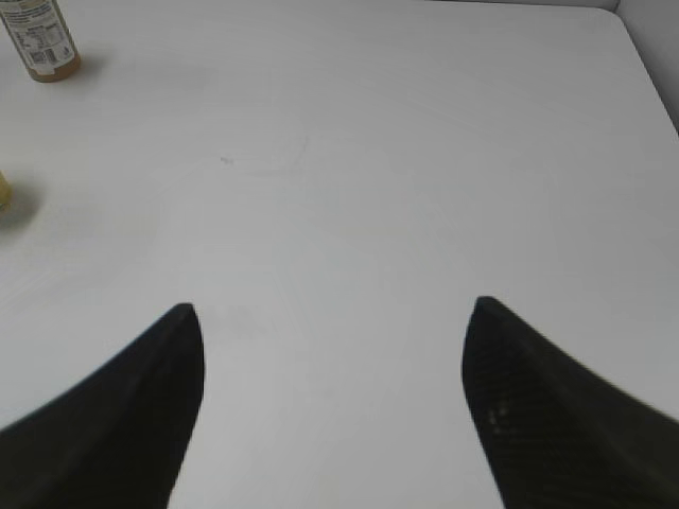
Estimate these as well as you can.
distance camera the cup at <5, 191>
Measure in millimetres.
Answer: Roughly 418 millimetres
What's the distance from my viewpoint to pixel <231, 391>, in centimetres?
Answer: Roughly 32.9 centimetres
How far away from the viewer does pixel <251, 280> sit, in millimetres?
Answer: Roughly 379 millimetres
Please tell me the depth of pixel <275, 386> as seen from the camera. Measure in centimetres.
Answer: Roughly 33.1 centimetres
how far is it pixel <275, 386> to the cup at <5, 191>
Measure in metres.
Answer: Roughly 0.275 metres
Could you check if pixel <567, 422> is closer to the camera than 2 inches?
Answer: No
